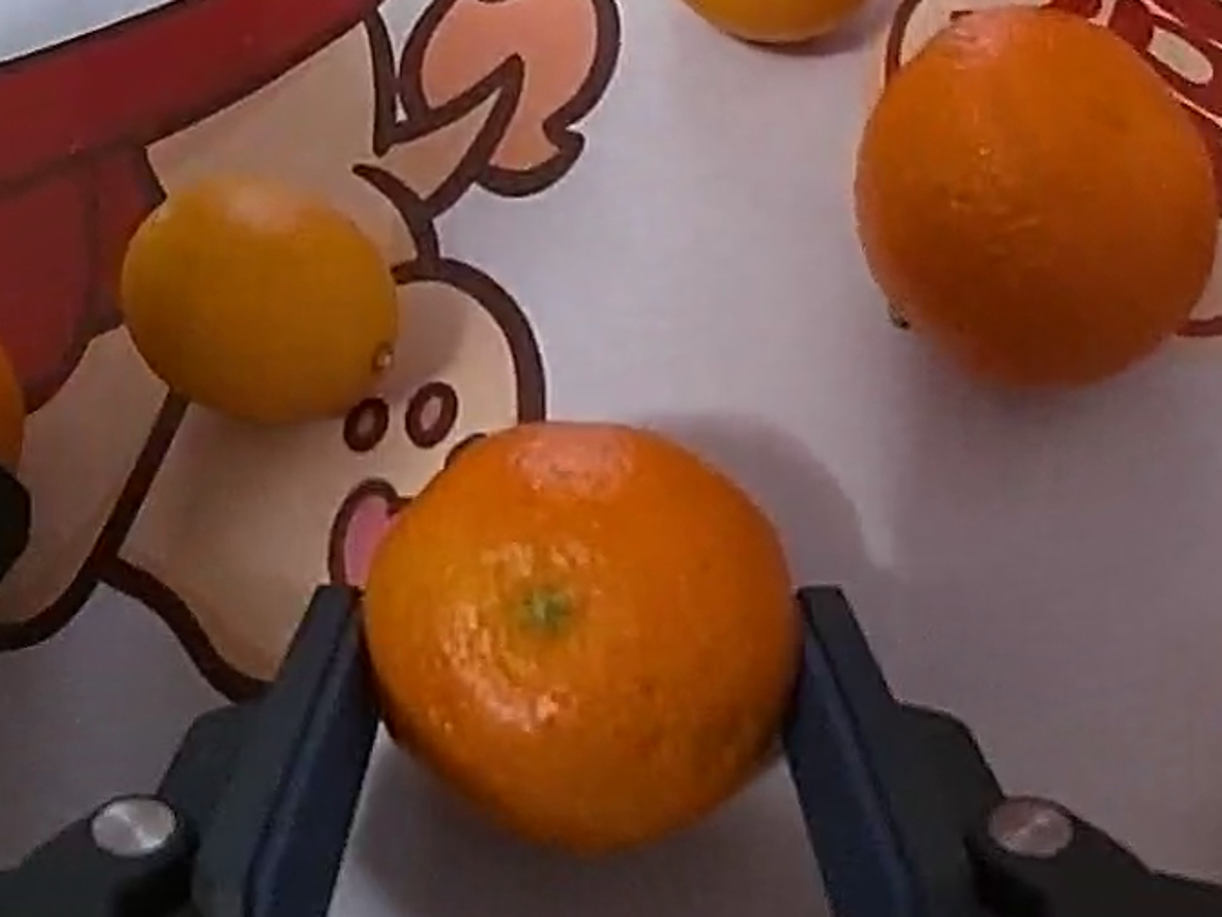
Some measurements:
Is a leftward sweep from the image centre the one that risks meeting the yellow fruit at 264,308? Answer: Yes.
Which of the yellow fruit at 264,308 or the stemless round orange mandarin at 577,612 leaves more empty space between itself and the top of the image? Answer: The stemless round orange mandarin.
Were the wrist camera rolled upside down about its lens axis, would the stemless round orange mandarin at 577,612 show up to the left or right of the yellow fruit at 264,308? Answer: Left.
Reading the image line by line, starting at the top like a page of text, which of the stemless round orange mandarin at 577,612 or the yellow fruit at 264,308 comes earlier? Answer: The yellow fruit.
